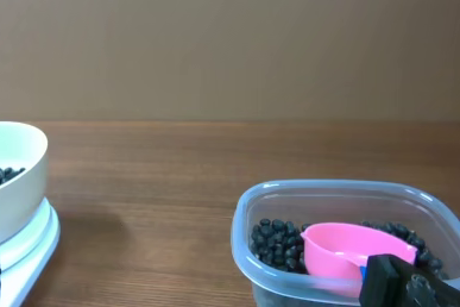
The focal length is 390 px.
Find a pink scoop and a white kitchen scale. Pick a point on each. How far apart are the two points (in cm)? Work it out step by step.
Pink scoop: at (340, 243), depth ≈ 30.0 cm
White kitchen scale: at (26, 250), depth ≈ 33.5 cm
Difference in the image plane ≈ 26.0 cm
Depth difference = 33.5 - 30.0 = 3.5 cm
Straight-line distance = sqrt(difference in the image plane^2 + depth difference^2) = sqrt(26.0^2 + 3.5^2) = 26.2 cm
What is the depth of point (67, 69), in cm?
64.1
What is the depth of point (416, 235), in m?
0.307
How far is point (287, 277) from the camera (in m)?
0.239
